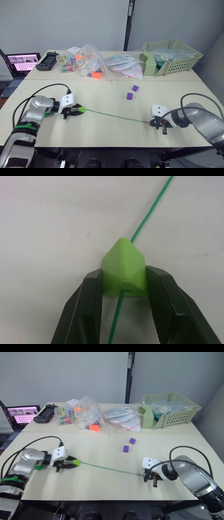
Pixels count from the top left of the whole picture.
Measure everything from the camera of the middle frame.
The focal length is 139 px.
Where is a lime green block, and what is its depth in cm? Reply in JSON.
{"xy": [124, 269], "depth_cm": 7.9}
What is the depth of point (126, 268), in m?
0.079
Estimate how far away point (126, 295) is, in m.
0.093
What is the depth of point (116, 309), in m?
0.091
